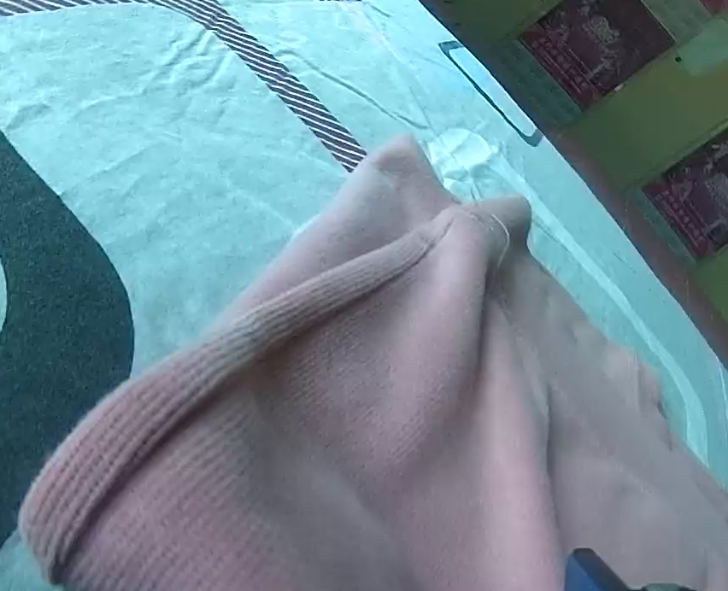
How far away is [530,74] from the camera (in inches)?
91.60

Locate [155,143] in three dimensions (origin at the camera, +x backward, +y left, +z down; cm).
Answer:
(-18.8, 6.5, -4.8)

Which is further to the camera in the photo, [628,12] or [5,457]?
[628,12]

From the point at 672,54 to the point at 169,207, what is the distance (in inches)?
94.80

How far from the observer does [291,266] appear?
179 mm

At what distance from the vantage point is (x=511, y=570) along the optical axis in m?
0.144

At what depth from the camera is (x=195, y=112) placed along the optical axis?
0.212 m

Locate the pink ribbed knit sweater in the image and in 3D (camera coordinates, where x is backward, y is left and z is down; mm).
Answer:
(348,447), at (-150, 4, 36)

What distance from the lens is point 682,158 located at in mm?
2221

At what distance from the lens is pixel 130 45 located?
0.209 m

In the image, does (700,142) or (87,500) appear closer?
(87,500)

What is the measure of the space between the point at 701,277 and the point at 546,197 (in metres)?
2.333

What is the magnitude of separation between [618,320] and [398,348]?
23.9 cm

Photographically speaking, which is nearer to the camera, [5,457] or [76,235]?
[5,457]

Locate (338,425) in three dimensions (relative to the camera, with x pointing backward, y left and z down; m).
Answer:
(-0.153, 0.006, 0.031)

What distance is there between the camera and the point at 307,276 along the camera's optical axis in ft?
0.590

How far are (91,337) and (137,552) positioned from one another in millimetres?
66

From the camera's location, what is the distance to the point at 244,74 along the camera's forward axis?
0.249m
